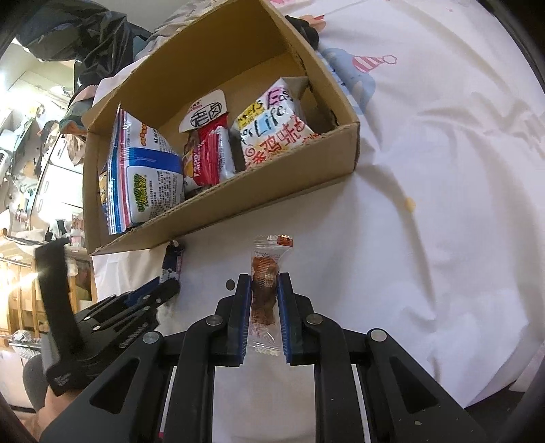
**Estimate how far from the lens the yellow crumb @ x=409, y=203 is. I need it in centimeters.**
12.3 cm

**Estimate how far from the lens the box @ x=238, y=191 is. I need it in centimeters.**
12.4 cm

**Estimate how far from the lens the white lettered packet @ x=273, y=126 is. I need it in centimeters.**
12.6 cm

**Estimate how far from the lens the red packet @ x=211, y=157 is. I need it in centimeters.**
16.1 cm

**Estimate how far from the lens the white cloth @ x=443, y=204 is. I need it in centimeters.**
10.9 cm

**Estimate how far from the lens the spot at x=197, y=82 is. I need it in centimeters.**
20.9 cm

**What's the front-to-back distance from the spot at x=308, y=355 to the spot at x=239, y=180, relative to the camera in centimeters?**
4.5 cm

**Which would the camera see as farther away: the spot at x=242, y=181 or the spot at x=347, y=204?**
the spot at x=347, y=204

